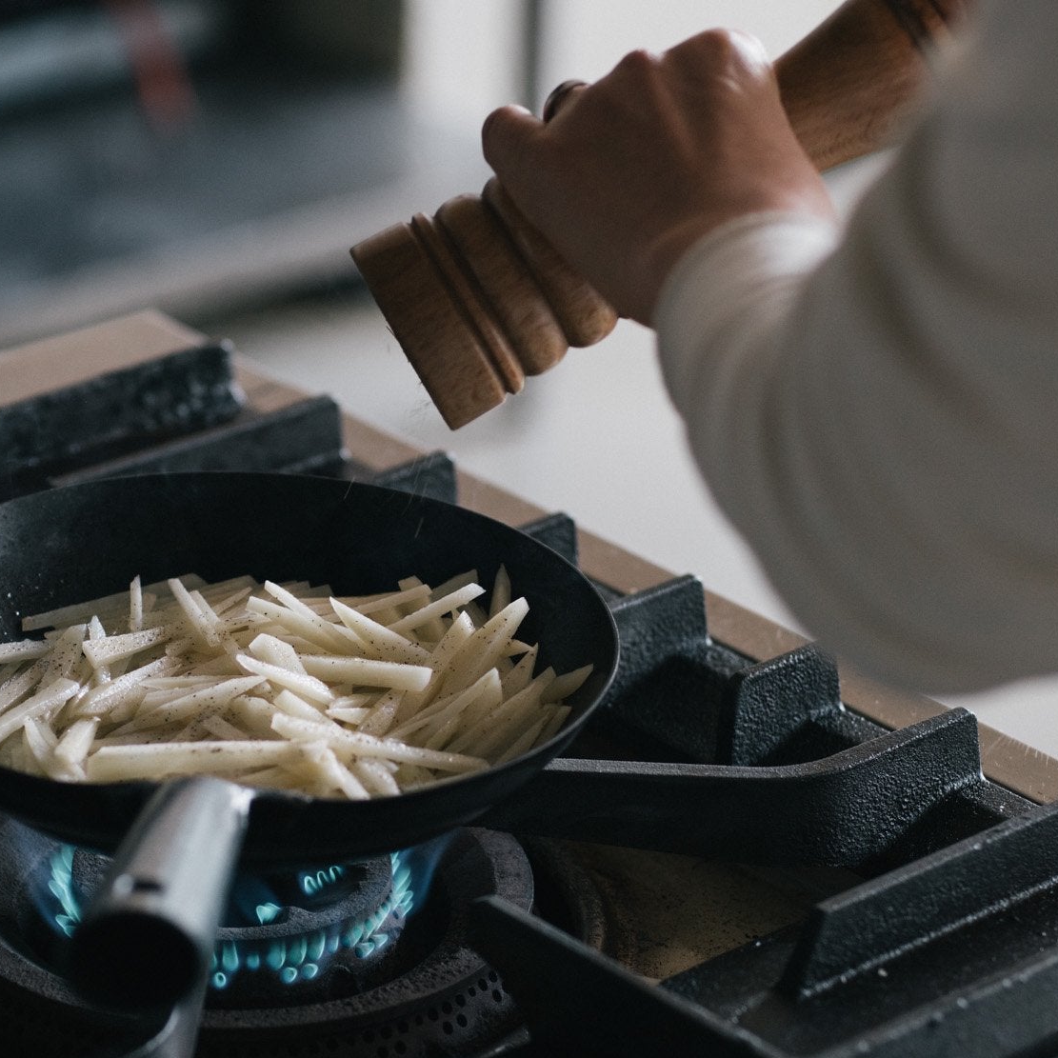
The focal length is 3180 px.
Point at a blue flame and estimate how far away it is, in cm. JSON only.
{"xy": [281, 950], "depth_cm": 111.6}
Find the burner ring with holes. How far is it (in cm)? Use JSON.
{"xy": [233, 1027], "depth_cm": 106.9}
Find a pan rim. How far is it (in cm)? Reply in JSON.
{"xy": [260, 796], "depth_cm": 101.7}
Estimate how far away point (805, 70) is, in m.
1.08
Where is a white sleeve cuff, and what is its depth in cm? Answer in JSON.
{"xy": [732, 307], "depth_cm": 95.9}
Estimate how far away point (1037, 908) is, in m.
1.09
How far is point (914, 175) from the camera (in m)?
0.89
